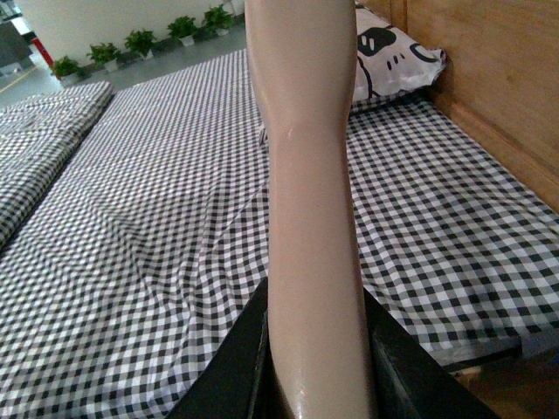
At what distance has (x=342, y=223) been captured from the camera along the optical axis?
0.088 m

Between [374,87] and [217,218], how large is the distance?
1.401ft

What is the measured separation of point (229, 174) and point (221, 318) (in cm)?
36.6

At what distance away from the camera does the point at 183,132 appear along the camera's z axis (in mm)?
1011

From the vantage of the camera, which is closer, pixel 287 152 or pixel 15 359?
pixel 287 152

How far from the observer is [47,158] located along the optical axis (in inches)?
40.29

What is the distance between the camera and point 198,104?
1.151 meters

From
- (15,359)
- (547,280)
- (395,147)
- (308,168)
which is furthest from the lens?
(395,147)

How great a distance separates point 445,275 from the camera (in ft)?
1.432

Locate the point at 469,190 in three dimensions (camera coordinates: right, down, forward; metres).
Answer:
(0.293, -0.035, 0.533)

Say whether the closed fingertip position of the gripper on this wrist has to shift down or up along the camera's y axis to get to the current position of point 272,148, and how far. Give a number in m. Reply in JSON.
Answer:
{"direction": "up", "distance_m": 0.042}

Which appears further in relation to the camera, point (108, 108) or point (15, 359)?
point (108, 108)

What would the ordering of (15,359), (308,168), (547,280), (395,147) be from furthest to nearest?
(395,147) > (15,359) > (547,280) > (308,168)

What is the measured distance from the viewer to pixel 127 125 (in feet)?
3.918

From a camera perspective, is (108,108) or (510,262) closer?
(510,262)

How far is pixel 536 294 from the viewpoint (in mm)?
395

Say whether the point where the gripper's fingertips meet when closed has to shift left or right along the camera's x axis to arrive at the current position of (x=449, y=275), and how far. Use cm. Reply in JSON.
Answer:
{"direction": "right", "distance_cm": 20.6}

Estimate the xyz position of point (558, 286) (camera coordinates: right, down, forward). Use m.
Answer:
(0.318, 0.084, 0.393)

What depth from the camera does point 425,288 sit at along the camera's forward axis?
17.10 inches

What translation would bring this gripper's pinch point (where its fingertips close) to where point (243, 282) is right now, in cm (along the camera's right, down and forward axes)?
(-6.3, 8.3, 43.0)

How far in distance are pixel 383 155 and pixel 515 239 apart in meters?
0.282

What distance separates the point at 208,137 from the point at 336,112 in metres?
0.877

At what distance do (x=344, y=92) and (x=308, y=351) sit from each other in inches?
3.16

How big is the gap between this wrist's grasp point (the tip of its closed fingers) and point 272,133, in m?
0.050

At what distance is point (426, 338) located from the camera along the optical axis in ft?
1.302

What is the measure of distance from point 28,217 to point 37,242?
15.1cm

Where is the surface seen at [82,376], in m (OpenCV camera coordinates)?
(-0.275, 0.228, 0.481)
